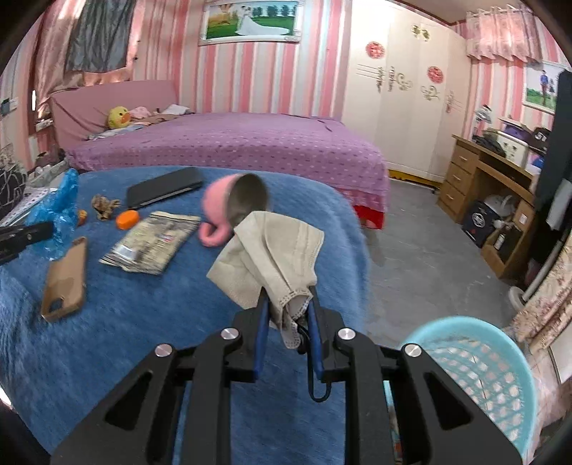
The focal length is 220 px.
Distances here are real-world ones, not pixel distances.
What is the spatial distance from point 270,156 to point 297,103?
2.029 m

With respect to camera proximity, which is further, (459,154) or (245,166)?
(459,154)

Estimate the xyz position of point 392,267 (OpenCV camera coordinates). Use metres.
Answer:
(0.535, 0.165, 1.015)

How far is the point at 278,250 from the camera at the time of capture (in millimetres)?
133

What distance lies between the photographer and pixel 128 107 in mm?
1534

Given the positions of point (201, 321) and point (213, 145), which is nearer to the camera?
point (201, 321)

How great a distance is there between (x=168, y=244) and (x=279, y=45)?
2949 millimetres

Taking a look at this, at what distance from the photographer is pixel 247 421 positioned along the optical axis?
10.8 cm

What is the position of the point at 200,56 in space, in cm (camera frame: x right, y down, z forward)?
(-115.7, -239.2, 205.4)

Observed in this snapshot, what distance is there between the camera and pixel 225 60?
6.944ft

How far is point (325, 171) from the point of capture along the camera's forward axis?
37.05 inches

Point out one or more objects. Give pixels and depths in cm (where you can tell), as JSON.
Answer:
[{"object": "light-blue mesh basket", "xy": [476, 372]}, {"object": "beige face mask", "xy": [272, 261], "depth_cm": 12.5}, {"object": "wooden desk", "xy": [501, 186]}]

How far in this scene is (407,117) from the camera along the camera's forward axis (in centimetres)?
187.8

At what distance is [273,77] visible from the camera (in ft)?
7.416

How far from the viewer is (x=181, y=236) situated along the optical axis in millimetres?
258

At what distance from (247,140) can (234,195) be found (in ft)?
2.422

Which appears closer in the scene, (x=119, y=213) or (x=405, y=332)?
(x=119, y=213)

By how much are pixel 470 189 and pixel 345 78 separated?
5.649ft
